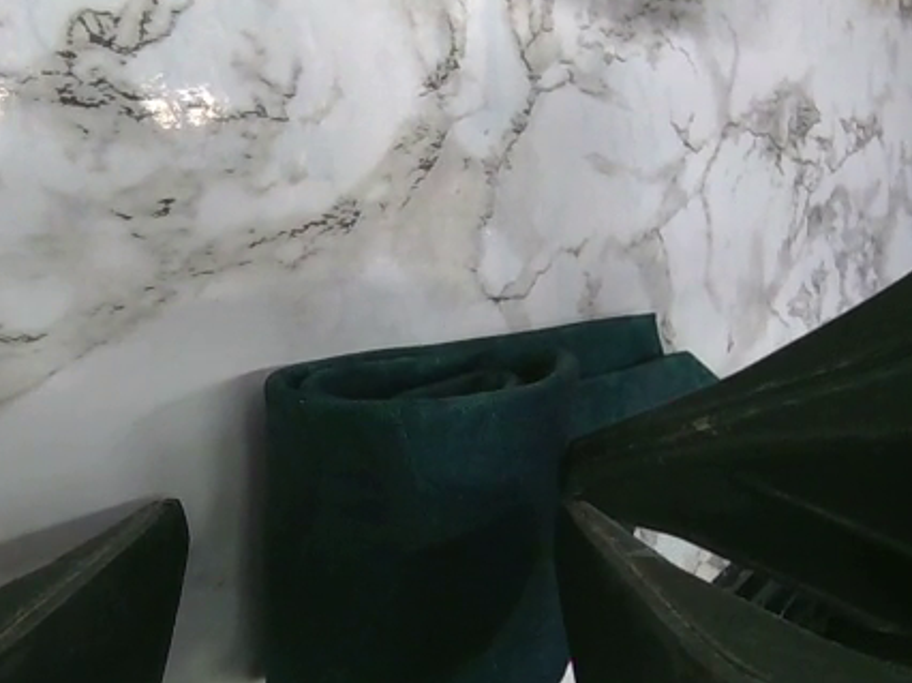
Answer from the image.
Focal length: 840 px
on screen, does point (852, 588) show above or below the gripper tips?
below

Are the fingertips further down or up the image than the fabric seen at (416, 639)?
up

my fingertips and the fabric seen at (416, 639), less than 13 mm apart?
no

